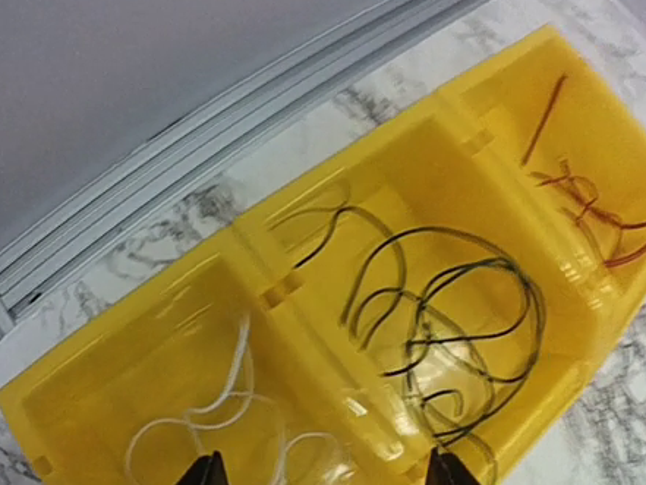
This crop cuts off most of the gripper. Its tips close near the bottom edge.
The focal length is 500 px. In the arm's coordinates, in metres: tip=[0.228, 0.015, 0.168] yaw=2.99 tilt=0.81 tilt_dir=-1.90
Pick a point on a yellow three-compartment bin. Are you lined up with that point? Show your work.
Yellow three-compartment bin: pixel (441, 167)
Going straight down, the gripper lands at: (276, 434)
Error right in the picture ≈ 0.081 m
Error up in the picture ≈ 0.131 m
Picture right, in the arm's axes = (cos(yaw), sin(yaw)) = (cos(2.99), sin(2.99)) = (-0.989, 0.151)
Picture up, in the arm's axes = (-sin(yaw), cos(yaw)) = (-0.151, -0.989)
Move = error right * picture right + error up * picture up = 0.081 * (-0.989, 0.151) + 0.131 * (-0.151, -0.989) = (-0.100, -0.117) m
Goal = tip + move = (0.228, 0.015) + (-0.100, -0.117) = (0.128, -0.102) m
Distance to move = sqrt((-0.100)^2 + (-0.117)^2) = 0.154 m
Lined up (within 0.02 m)? 0.154 >= 0.02, so no
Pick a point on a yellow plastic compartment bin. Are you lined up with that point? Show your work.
Yellow plastic compartment bin: pixel (153, 359)
Going straight down, the gripper lands at: (276, 434)
Error right in the picture ≈ -0.064 m
Error up in the picture ≈ 0.038 m
Picture right, in the arm's axes = (cos(yaw), sin(yaw)) = (cos(2.99), sin(2.99)) = (-0.989, 0.151)
Picture up, in the arm's axes = (-sin(yaw), cos(yaw)) = (-0.151, -0.989)
Move = error right * picture right + error up * picture up = -0.064 * (-0.989, 0.151) + 0.038 * (-0.151, -0.989) = (0.058, -0.047) m
Goal = tip + move = (0.228, 0.015) + (0.058, -0.047) = (0.286, -0.032) m
Distance to move = sqrt(0.058^2 + (-0.047)^2) = 0.075 m
Lined up (within 0.02 m)? 0.075 >= 0.02, so no
